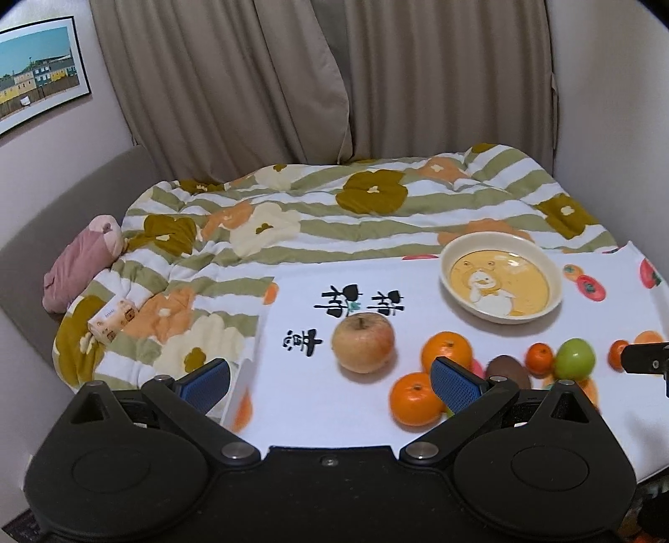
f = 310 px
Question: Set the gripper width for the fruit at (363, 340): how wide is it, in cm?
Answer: ~7.0 cm

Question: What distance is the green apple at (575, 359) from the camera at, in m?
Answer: ~0.266 m

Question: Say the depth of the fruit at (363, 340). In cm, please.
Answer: ~33.3 cm

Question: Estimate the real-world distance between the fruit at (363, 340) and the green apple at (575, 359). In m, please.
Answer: ~0.252 m

